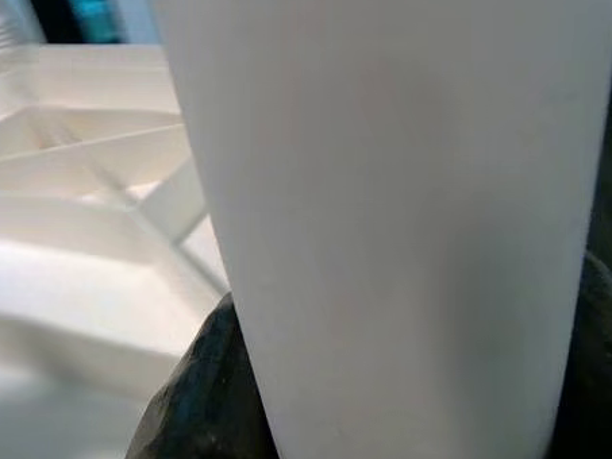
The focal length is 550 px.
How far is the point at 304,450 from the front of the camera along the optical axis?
62mm

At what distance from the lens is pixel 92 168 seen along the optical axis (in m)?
0.303

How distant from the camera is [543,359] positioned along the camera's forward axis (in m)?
0.055

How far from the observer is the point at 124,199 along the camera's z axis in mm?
297

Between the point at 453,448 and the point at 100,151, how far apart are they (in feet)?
0.947

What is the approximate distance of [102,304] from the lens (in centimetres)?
23.3

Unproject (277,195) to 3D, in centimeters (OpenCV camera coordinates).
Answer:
(-0.3, -0.3, 5.1)

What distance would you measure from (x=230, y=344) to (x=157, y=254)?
0.664ft

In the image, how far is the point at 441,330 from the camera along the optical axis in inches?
2.01

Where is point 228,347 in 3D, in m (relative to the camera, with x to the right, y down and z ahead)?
(-0.009, 0.014, 0.065)

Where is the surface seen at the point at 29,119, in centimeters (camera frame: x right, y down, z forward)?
(-17.1, -6.9, 34.6)

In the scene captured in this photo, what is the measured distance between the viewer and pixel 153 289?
0.240m

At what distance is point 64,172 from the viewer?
0.299 metres

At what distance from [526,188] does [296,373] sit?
2.9cm

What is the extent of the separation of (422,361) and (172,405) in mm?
28

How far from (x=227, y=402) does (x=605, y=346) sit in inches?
1.63

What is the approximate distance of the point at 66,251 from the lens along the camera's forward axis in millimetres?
262

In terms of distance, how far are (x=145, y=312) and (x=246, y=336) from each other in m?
0.178
